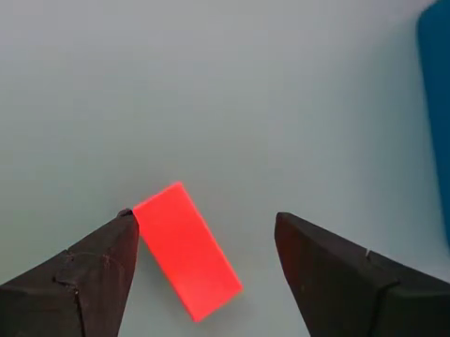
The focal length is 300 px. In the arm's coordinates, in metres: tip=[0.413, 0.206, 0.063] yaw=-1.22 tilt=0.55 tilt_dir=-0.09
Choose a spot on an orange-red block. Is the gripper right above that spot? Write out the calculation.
Orange-red block: pixel (186, 250)
Where the gripper would land: (186, 222)
Offset right in the picture: about 0.000 m
Offset up in the picture: about -0.013 m
Picture right, in the arm's axes = (cos(yaw), sin(yaw)) = (cos(-1.22), sin(-1.22)) = (0.344, -0.939)
Picture up, in the arm's axes = (-sin(yaw), cos(yaw)) = (0.939, 0.344)
Move = offset right * picture right + offset up * picture up = 0.000 * (0.344, -0.939) + (-0.013) * (0.939, 0.344) = (-0.012, -0.004) m
Target = tip + move = (0.413, 0.206) + (-0.012, -0.004) = (0.401, 0.202) m
Distance to move = sqrt((-0.012)^2 + (-0.004)^2) = 0.013 m
Lined up (within 0.02 m)? 0.013 < 0.02, so yes
